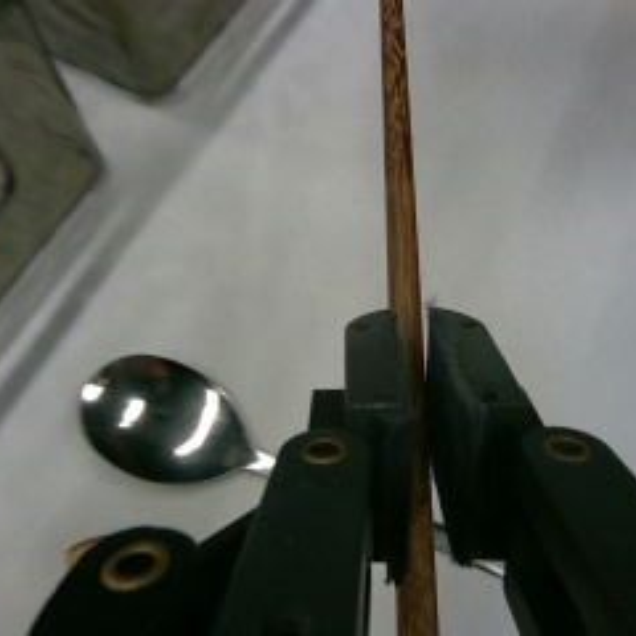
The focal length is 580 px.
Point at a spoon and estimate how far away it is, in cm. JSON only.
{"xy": [162, 414], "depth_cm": 17.3}
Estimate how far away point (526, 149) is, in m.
0.232
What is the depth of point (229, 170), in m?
0.218
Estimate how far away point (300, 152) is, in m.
0.224
